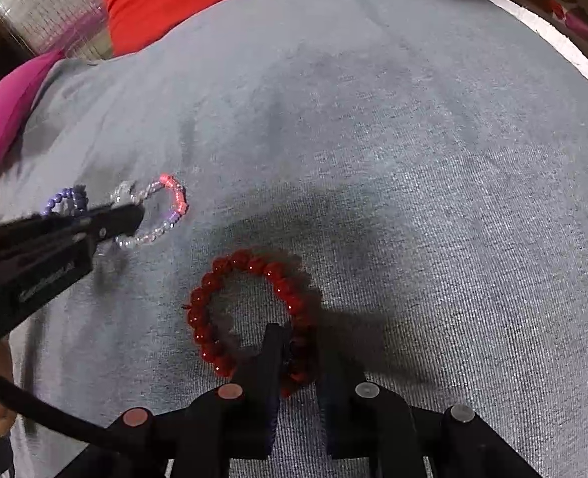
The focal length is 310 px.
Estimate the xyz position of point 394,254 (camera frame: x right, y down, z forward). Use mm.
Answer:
(42, 6, 125)

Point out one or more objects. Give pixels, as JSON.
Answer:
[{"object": "magenta cushion", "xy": [8, 114]}, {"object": "red bead bracelet", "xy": [254, 270]}]

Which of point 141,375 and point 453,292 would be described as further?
point 141,375

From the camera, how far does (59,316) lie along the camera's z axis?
183mm

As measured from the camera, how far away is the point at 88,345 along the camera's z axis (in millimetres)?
159

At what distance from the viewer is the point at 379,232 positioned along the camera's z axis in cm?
13.2

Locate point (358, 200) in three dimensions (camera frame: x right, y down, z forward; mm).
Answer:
(30, -18, 143)

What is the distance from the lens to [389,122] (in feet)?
0.519

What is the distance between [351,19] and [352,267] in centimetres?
23.9

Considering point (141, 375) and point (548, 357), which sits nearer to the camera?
point (548, 357)

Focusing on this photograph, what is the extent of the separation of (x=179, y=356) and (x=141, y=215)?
100 mm

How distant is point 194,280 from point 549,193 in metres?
0.186

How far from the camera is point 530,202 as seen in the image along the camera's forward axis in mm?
113

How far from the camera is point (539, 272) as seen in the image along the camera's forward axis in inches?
3.89

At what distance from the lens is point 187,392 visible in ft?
0.413

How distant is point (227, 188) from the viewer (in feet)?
0.578

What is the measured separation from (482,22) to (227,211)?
0.897 ft

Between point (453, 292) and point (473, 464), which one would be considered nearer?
point (473, 464)
